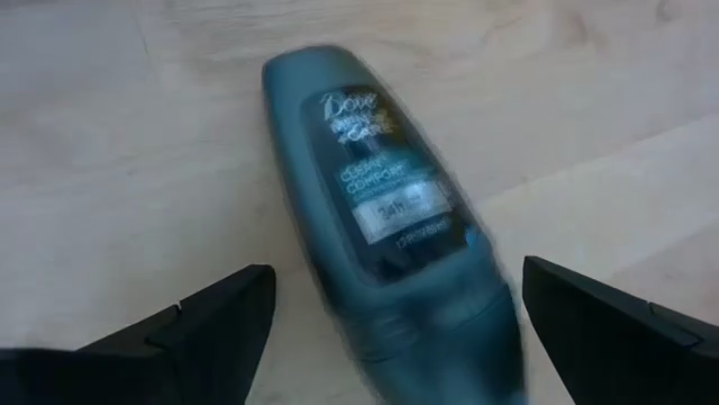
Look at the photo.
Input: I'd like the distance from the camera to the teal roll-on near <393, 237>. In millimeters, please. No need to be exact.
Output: 78 mm
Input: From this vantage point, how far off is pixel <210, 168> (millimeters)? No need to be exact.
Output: 106 mm
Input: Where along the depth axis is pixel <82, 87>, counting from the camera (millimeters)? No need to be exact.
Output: 99 mm
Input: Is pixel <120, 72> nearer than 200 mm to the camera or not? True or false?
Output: true
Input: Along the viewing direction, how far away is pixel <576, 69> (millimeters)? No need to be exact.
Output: 142 mm
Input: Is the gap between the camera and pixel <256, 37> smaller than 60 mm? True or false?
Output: false
